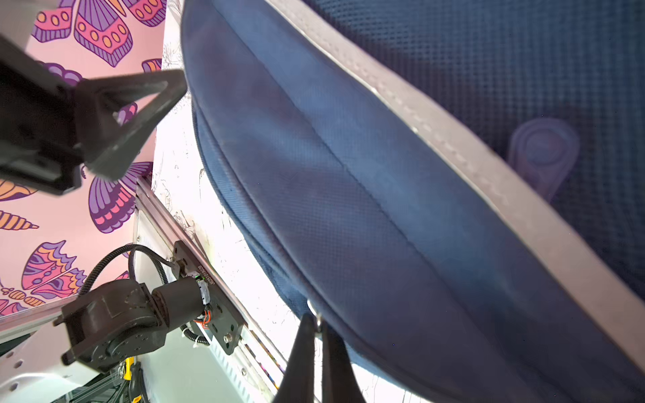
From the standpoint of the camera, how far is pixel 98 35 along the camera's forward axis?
0.379 meters

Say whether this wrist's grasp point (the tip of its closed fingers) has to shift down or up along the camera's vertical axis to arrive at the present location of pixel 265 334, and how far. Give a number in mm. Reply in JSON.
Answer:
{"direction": "down", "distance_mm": 119}

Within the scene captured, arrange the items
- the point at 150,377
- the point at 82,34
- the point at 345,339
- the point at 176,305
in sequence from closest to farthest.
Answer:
1. the point at 345,339
2. the point at 176,305
3. the point at 82,34
4. the point at 150,377

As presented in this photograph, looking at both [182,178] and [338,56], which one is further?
[182,178]

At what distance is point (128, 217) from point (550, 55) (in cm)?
70.9

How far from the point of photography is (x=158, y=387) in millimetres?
566

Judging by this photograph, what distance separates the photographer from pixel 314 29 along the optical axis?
75 millimetres

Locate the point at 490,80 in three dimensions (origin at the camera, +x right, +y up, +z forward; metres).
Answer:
(0.047, 0.029, 0.061)

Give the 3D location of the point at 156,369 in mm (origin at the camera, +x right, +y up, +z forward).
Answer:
(-396, -395, 560)

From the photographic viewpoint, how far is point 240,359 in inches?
13.18

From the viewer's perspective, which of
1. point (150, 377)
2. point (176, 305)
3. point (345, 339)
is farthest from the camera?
point (150, 377)

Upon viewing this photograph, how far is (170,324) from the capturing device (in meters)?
0.311

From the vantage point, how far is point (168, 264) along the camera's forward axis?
0.410m

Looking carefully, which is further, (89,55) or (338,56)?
(89,55)

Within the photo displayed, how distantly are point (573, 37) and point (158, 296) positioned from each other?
0.419 metres

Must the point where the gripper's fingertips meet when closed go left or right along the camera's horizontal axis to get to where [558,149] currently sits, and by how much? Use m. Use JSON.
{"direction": "right", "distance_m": 0.058}

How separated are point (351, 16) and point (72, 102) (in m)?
0.187

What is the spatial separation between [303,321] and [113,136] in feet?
0.512

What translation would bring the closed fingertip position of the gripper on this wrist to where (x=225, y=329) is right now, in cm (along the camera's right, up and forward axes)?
(-13.7, -13.2, 24.3)

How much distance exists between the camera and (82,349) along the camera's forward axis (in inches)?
9.16

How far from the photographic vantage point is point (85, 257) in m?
0.511

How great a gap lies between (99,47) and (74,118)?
36.8 cm

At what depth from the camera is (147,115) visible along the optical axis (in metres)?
0.142

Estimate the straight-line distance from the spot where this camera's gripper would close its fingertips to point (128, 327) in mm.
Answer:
288

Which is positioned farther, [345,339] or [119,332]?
[119,332]

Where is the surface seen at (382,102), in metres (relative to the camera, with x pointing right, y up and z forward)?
(0.019, 0.026, 0.065)

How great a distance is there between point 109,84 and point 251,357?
1.105ft
